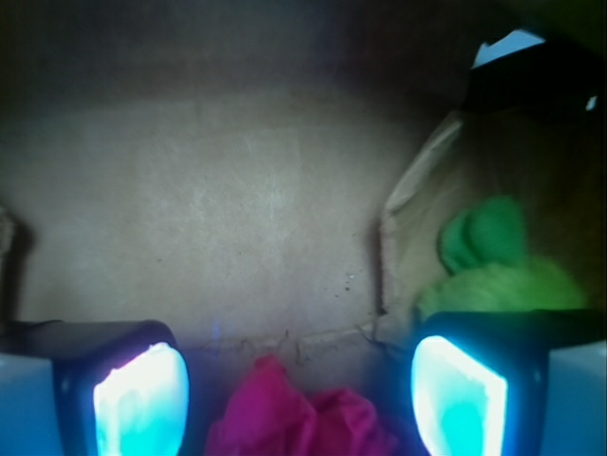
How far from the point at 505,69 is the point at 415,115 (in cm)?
3.0

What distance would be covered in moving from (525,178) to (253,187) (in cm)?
8.6

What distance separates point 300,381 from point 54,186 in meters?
0.087

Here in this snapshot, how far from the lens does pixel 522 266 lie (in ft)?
0.231

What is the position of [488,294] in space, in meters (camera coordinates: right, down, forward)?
(0.045, 0.014, 0.068)

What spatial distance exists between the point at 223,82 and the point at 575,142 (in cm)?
10.7

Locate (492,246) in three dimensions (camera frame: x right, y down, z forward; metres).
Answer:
(0.052, 0.003, 0.077)

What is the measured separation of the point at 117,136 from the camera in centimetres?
8.7

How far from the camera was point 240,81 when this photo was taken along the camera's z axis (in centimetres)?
9.3

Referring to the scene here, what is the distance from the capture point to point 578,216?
9.1 cm

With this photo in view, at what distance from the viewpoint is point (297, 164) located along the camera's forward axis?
9.6 centimetres

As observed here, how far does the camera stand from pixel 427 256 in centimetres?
9.1

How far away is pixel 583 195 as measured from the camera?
8.9cm

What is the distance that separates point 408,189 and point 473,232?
2.2 cm

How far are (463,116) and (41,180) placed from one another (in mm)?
129

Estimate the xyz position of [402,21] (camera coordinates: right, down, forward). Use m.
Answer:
(0.033, -0.062, 0.087)

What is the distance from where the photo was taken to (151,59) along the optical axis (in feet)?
0.278

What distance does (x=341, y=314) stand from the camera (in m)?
0.092
